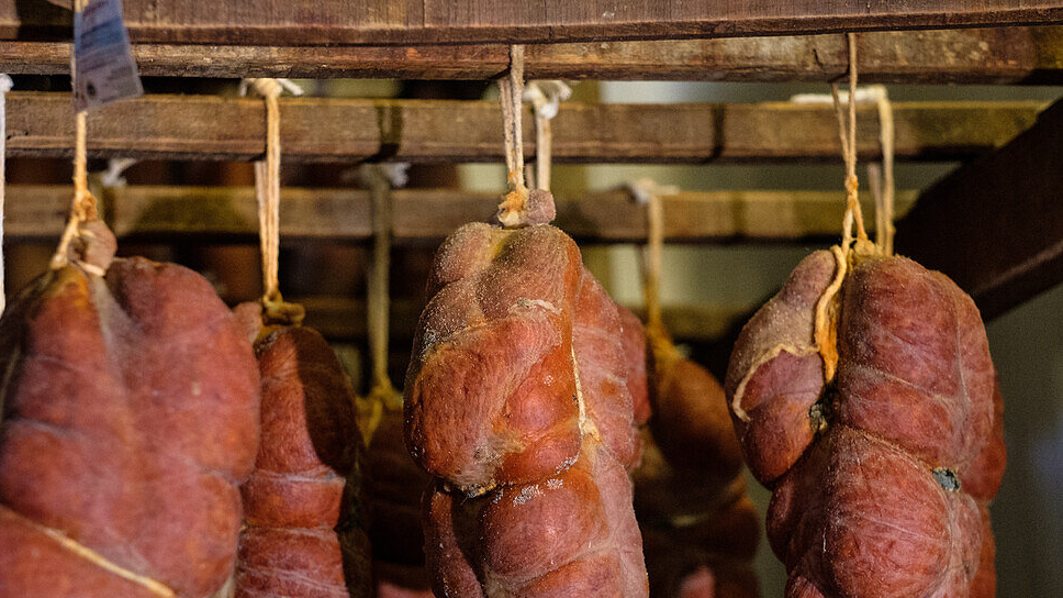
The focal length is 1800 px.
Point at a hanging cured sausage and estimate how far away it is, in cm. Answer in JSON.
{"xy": [93, 532], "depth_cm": 76.8}
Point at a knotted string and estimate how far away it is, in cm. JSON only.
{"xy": [80, 191], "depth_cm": 83.9}
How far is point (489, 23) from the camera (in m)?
0.85
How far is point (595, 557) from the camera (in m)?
0.82
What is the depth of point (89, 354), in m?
0.79
